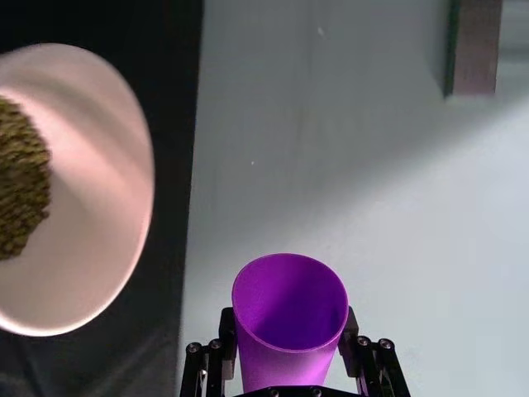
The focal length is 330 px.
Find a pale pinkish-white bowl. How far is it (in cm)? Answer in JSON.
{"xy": [76, 264], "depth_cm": 19.3}
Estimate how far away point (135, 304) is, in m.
0.368
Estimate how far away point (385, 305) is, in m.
0.753
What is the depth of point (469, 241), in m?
0.726
